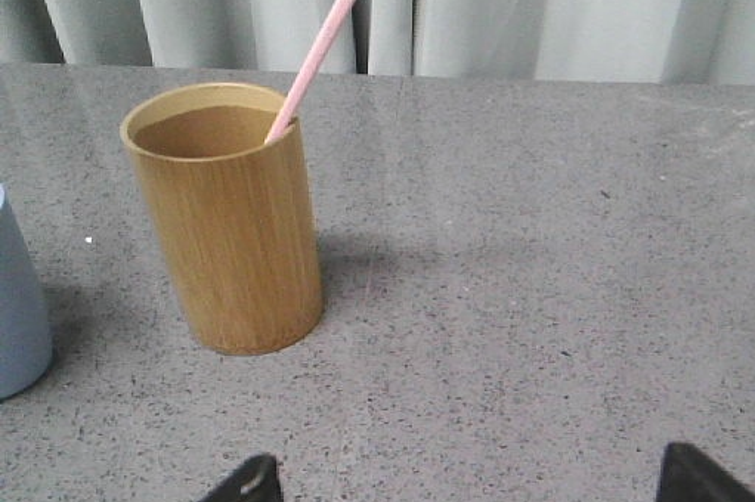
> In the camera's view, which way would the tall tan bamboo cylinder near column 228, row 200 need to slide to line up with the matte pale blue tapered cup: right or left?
left
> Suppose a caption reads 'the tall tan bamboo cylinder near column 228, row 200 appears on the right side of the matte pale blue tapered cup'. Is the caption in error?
no
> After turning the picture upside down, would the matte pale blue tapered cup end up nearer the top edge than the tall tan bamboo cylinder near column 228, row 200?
yes
